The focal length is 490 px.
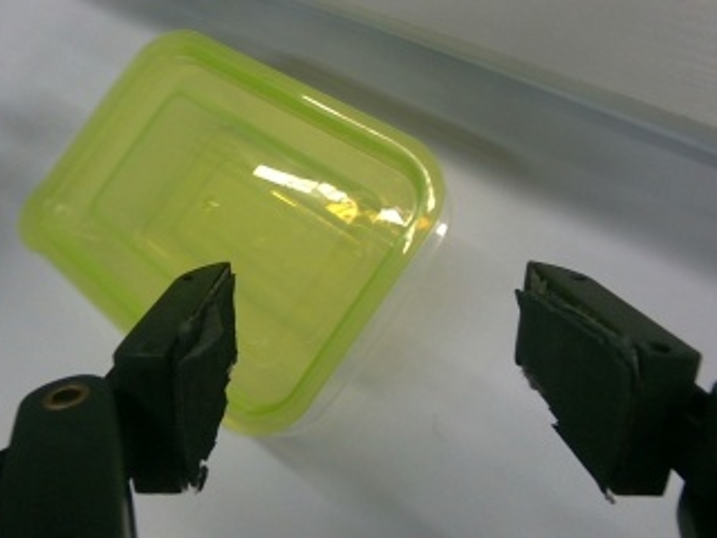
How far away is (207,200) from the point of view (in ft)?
0.746

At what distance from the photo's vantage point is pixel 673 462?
71 millimetres

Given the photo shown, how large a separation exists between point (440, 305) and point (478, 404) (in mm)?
40

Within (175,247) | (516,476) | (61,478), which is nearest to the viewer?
(61,478)

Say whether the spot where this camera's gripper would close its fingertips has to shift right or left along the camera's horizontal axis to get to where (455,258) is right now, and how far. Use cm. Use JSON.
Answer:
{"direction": "right", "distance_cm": 3.6}

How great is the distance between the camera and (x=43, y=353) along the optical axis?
238 millimetres

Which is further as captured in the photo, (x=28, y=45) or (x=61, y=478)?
(x=28, y=45)

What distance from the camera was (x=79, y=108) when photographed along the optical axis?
27.3 centimetres

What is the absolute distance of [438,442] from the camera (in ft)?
0.599

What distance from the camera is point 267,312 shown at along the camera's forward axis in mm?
211

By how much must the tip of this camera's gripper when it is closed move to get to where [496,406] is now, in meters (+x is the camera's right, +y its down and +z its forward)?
(0.047, 0.044, 0.068)

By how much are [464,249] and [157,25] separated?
0.219m

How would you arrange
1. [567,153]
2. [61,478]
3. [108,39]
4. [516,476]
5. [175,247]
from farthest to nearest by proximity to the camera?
[108,39], [175,247], [567,153], [516,476], [61,478]

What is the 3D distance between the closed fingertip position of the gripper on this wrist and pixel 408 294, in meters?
0.088

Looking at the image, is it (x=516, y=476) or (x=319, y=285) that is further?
(x=319, y=285)

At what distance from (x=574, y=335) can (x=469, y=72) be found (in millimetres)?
167

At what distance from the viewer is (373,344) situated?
0.649ft

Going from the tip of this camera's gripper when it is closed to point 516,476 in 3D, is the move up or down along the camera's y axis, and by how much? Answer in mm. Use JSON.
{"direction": "down", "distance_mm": 67}

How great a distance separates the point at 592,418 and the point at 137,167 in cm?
21.4

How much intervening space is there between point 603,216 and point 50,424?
0.188 m

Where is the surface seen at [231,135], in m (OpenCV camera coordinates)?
(-0.060, -0.063, 0.228)

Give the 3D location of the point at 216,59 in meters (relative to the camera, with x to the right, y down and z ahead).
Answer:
(-0.057, -0.084, 0.192)

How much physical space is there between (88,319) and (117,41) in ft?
0.543

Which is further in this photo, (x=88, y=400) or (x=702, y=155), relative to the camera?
(x=702, y=155)

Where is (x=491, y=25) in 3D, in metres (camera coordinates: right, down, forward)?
(0.055, -0.101, 0.203)

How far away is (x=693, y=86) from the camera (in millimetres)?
177

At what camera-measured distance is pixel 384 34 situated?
23.2 centimetres
